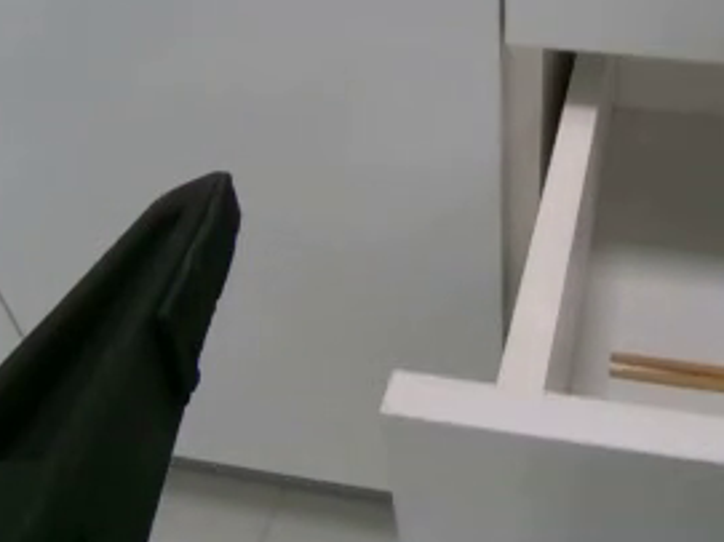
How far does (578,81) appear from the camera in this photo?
43.7 centimetres

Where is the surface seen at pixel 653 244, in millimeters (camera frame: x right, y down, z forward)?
(184, -16, 536)

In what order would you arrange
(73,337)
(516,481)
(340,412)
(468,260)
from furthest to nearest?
1. (340,412)
2. (468,260)
3. (516,481)
4. (73,337)

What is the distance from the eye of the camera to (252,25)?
0.454 meters

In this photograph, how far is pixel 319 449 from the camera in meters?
0.683

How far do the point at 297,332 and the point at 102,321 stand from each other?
0.499 meters

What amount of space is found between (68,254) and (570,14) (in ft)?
1.231

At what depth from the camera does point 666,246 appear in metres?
0.533

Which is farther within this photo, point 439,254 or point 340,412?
point 340,412

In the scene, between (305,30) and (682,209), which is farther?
(682,209)

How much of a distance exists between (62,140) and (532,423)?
380mm

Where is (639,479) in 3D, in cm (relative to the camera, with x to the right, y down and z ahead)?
(8.6, 6.5, 26.3)

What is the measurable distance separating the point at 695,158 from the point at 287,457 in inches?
15.08

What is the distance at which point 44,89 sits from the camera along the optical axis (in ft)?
1.725

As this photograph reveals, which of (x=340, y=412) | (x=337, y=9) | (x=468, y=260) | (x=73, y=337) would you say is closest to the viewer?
(x=73, y=337)

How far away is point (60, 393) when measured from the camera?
3.74 inches

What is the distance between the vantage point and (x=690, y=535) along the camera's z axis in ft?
0.901

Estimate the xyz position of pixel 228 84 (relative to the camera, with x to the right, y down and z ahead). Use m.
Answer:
(-0.069, -0.099, 0.483)

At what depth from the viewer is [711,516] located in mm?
265

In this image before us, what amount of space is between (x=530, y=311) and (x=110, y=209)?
322mm

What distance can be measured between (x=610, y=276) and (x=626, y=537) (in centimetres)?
25.8

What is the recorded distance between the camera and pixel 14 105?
54.1 cm

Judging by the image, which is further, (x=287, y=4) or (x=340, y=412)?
(x=340, y=412)
